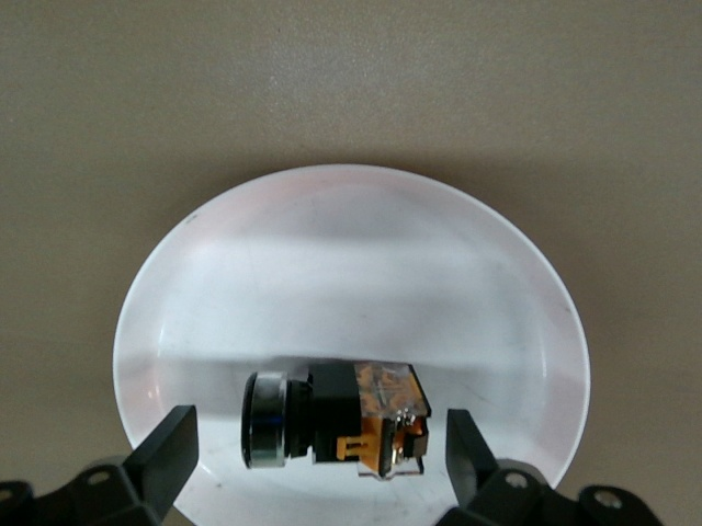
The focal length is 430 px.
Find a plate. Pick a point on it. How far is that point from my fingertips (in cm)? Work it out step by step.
Where the fingertips would meet: at (325, 419), depth ≈ 16.4 cm
Plate: at (347, 262), depth ≈ 16.9 cm
Ahead = object depth - fingertip depth = 16.9 - 16.4 = 0.5 cm
Right of the fingertips ≈ 0.8 cm
Down from the fingertips ≈ -6.1 cm
Total distance = √(ahead² + right² + down²) = √(0.5² + 0.8² + (-6.1)²) = 6.2 cm
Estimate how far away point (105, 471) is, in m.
0.11
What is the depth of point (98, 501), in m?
0.10
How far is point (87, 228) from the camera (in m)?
0.17
